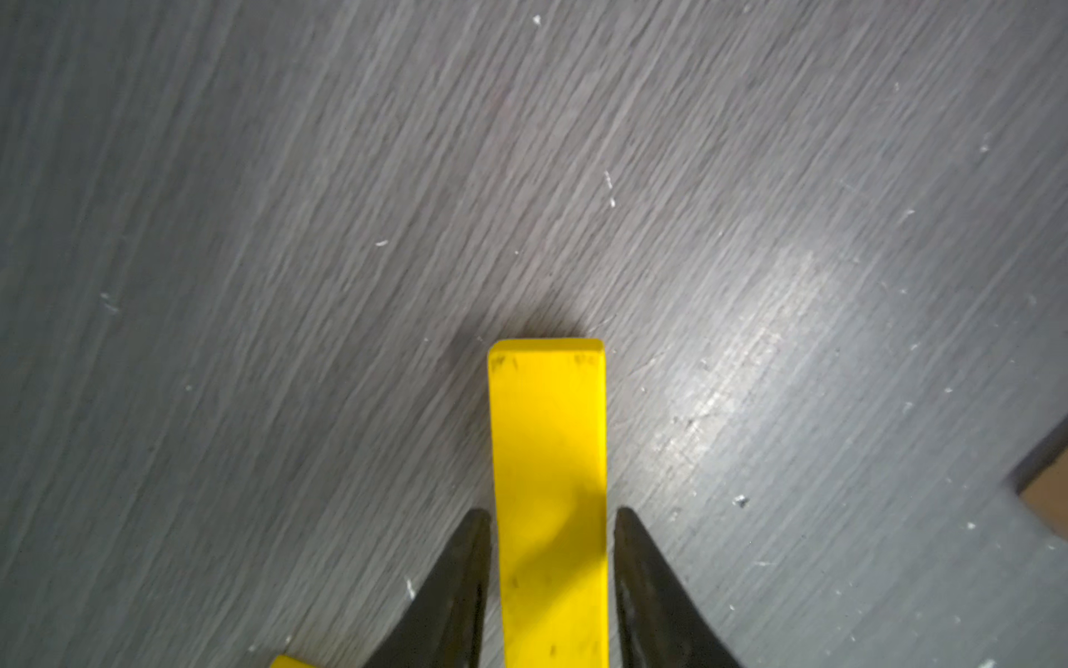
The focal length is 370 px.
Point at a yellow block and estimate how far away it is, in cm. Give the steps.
Position in the image: (532, 525)
Edges: (497, 505), (605, 502)
Size in the image = √((605 - 497)² + (505 - 502)²) = 108 px
Physical size ≈ 2.6 cm
Distance from the camera = focal length × physical size / size in the image = 370 × 2.6 / 108 = 8.9 cm
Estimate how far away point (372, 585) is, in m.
0.12
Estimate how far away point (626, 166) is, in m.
0.10
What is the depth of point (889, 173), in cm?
10.1
